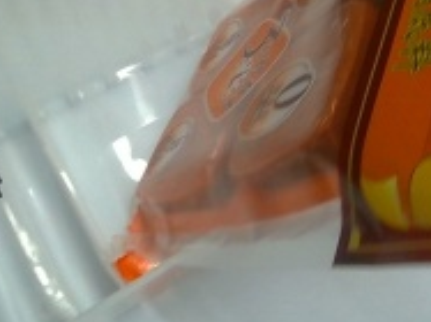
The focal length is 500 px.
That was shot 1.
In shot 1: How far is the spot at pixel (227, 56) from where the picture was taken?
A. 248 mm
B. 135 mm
A. 248 mm

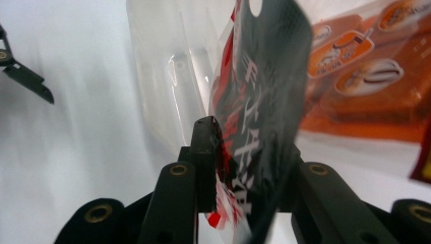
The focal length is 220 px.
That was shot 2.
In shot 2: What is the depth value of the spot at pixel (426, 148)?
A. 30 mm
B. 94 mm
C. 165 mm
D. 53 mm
B. 94 mm

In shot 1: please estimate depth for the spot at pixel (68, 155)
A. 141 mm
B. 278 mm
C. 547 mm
B. 278 mm

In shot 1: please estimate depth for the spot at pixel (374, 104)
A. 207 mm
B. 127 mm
B. 127 mm

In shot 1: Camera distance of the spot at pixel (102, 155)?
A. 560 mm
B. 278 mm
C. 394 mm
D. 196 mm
B. 278 mm

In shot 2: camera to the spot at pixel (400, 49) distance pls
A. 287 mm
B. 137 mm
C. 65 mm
B. 137 mm

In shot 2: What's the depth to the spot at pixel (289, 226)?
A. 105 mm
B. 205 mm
B. 205 mm

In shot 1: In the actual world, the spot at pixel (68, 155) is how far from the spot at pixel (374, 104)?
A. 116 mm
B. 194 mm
B. 194 mm

